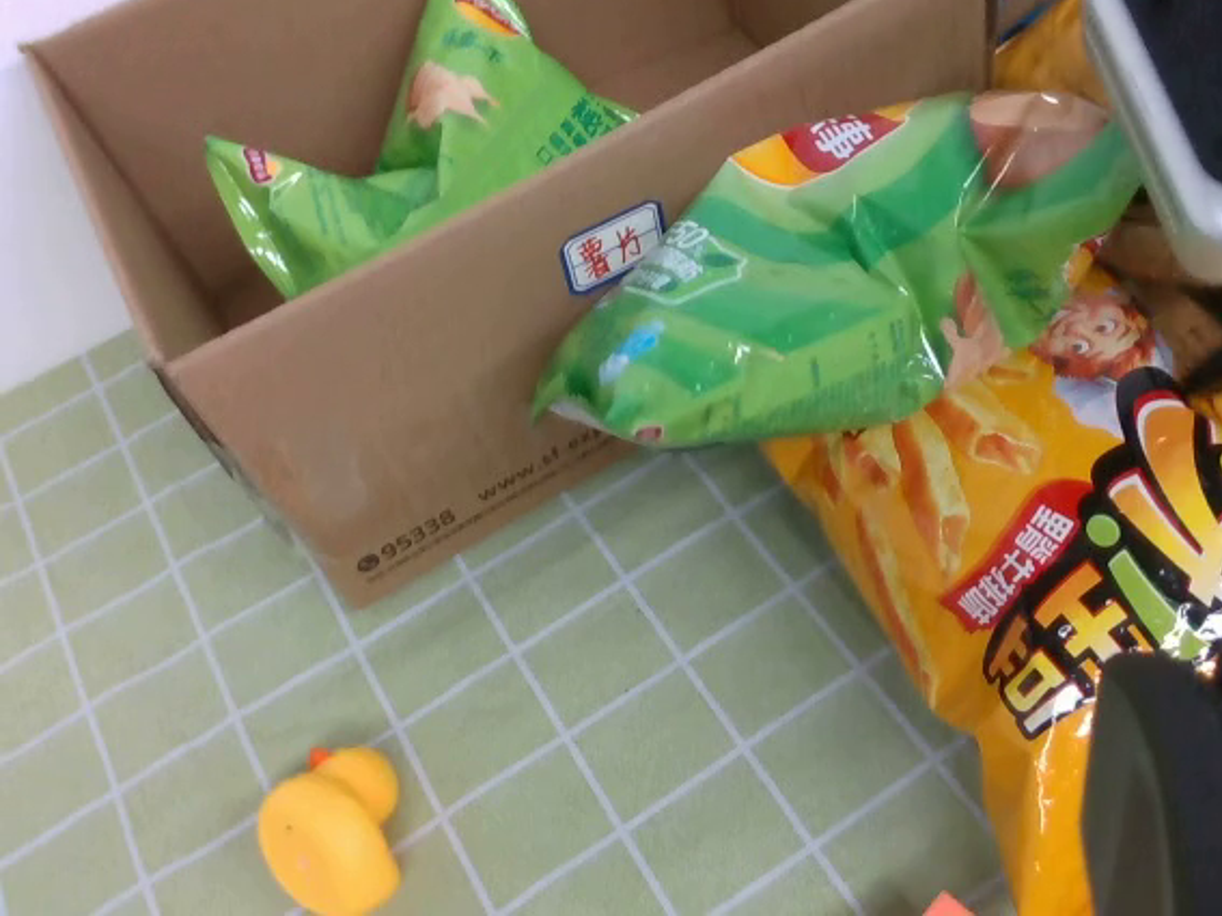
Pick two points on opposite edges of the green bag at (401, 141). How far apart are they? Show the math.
Real size ≈ 14.8 cm
Edges: (257, 260), (529, 38)
Apparent size = sqrt((529 - 257)^2 + (260 - 38)^2) = 351 px
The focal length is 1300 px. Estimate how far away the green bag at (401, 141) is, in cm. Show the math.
Distance from the camera = focal length * real size / apparent size = 1300 * 14.8 / 351 = 54.8 cm
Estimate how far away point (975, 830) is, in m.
0.42
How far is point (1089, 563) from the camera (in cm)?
37.5
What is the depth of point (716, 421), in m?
0.34
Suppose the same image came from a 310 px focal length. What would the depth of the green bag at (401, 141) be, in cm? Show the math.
Distance from the camera = focal length * real size / apparent size = 310 * 14.8 / 351 = 13.1 cm
